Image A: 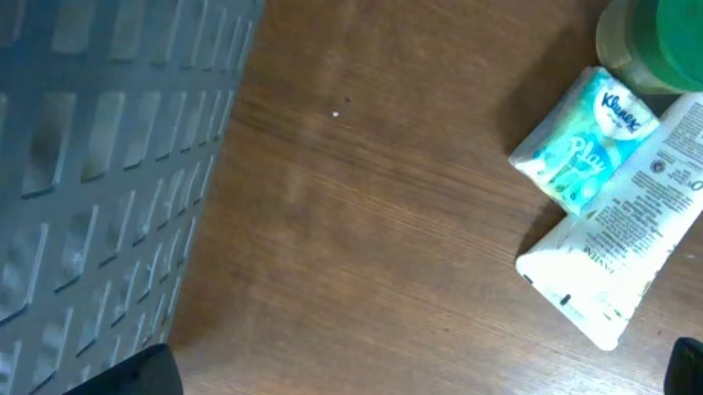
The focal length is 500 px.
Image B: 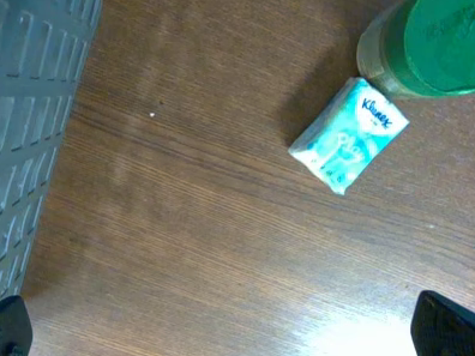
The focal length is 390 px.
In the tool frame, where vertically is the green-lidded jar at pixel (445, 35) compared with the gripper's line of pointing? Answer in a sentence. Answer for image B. For the arm to point straight at the green-lidded jar at pixel (445, 35), its up/down shift in the gripper's own frame is 4.9 cm up.
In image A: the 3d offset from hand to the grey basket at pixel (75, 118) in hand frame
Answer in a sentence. In the end effector's own frame, reaching the grey basket at pixel (75, 118) takes a move of 8.9 cm to the left, 3.4 cm up and 5.1 cm forward.
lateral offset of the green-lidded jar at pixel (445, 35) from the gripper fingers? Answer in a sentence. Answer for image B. The left-right offset of the green-lidded jar at pixel (445, 35) with respect to the end effector is 12.4 cm to the right.
